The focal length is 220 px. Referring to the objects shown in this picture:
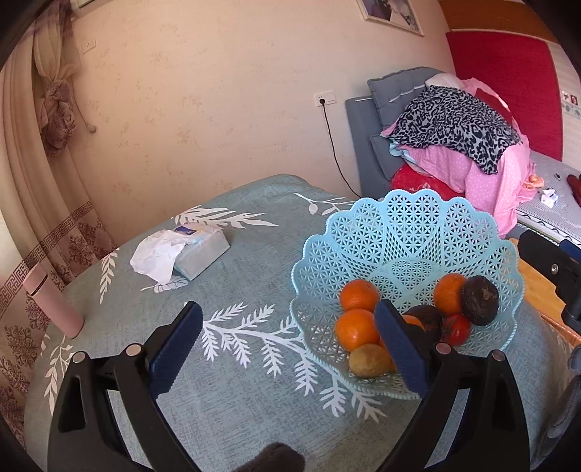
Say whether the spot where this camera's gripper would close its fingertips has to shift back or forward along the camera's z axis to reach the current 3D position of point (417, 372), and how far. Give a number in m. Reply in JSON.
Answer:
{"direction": "back", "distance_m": 0.071}

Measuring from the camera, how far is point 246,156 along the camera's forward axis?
1199 millimetres

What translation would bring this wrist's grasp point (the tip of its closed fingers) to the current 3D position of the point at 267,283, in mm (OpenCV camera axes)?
(-26, 22, 151)

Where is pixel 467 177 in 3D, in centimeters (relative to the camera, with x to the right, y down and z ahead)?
(90.2, -31.1, 82.6)

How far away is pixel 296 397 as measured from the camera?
0.512 ft

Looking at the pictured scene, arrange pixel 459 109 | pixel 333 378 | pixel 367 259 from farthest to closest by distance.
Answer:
pixel 459 109 > pixel 367 259 > pixel 333 378

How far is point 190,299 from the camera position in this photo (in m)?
0.286

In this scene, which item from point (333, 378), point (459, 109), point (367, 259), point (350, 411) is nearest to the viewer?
point (350, 411)

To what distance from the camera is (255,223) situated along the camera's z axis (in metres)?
0.417

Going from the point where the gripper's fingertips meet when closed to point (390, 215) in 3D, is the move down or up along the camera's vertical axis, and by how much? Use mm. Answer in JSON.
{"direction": "up", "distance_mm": 63}

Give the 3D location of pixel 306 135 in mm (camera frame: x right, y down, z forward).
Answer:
(115, -661, 1319)

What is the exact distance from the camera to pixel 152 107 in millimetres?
844

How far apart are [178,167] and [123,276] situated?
0.841 metres

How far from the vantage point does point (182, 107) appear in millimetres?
926

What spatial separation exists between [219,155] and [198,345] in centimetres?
111.2

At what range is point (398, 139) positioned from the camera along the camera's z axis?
1206mm

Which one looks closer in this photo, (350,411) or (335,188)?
(350,411)

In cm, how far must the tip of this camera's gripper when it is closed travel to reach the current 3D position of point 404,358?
7.6

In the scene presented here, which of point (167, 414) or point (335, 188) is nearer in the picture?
point (167, 414)

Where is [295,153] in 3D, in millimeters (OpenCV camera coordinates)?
(45, -540, 1331)

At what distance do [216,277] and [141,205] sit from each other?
100.9cm

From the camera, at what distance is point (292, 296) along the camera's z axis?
25.4 centimetres

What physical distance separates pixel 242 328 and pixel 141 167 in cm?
111.5

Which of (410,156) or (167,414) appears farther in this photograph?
(410,156)

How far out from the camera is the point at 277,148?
1268mm

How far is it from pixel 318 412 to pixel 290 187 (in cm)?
43.7

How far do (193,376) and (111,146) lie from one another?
3.930ft
